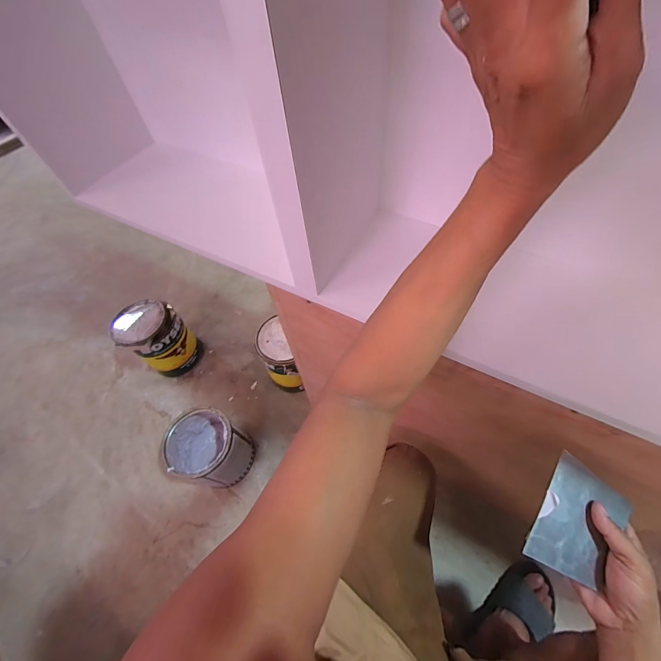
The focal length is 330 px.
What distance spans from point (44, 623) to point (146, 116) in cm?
117.5

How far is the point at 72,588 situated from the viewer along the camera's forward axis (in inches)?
33.67

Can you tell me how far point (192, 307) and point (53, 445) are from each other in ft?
1.941

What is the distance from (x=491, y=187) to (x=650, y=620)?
45.1 centimetres

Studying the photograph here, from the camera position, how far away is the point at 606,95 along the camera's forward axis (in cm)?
14.8

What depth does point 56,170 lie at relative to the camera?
58.5cm

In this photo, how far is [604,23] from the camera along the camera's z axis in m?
0.132

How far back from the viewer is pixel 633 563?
0.332 m

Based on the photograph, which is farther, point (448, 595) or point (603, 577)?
point (448, 595)

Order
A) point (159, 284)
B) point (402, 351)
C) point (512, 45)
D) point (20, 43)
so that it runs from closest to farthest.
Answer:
point (512, 45) < point (402, 351) < point (20, 43) < point (159, 284)

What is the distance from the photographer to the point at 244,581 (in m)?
0.180

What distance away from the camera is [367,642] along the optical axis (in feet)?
1.403

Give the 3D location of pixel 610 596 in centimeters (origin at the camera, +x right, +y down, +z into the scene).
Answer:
(28.9, 27.4, 33.9)

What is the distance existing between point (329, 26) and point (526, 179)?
27.1 centimetres

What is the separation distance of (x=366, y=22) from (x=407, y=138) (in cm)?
13.3

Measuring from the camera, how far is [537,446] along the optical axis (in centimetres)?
48.7

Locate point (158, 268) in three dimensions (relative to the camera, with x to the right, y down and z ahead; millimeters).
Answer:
(-712, -260, 1369)

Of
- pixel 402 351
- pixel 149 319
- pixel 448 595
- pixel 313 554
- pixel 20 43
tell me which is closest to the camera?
pixel 313 554

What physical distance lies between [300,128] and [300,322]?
305 millimetres

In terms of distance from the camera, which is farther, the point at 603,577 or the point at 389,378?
the point at 603,577

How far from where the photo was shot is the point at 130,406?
1080 millimetres

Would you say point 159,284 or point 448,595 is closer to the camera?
point 448,595

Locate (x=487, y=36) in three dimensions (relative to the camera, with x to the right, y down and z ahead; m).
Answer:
(0.077, -0.144, 0.153)
